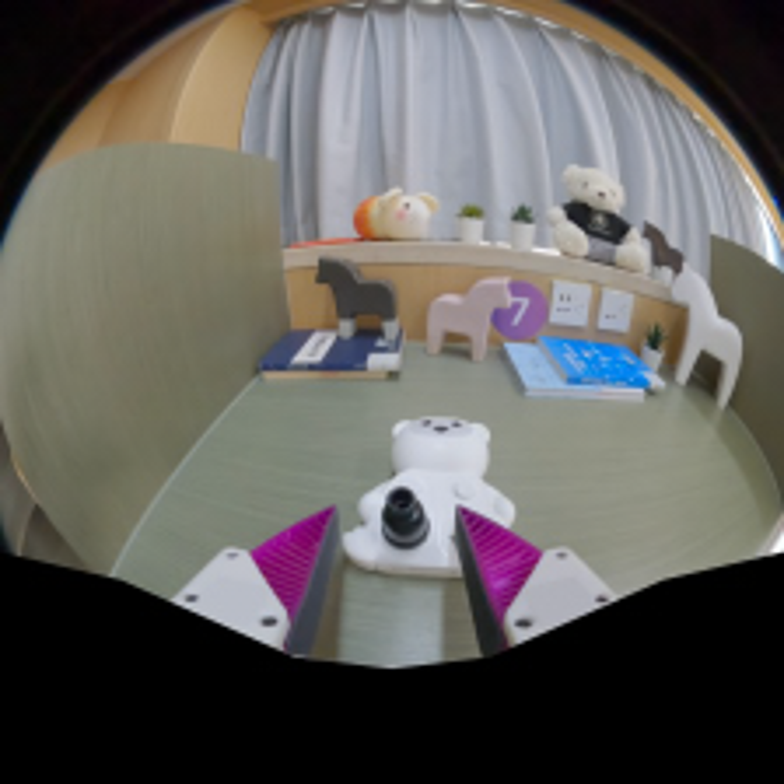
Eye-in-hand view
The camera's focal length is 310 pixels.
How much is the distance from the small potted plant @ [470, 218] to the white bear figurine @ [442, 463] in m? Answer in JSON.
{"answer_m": 0.563}
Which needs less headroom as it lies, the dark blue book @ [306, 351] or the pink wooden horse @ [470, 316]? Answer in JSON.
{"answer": "dark blue book"}
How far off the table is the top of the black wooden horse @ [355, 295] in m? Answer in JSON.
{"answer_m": 0.162}
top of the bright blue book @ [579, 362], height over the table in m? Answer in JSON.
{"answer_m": 0.029}
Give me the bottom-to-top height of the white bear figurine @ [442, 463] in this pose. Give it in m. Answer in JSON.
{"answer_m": 0.082}
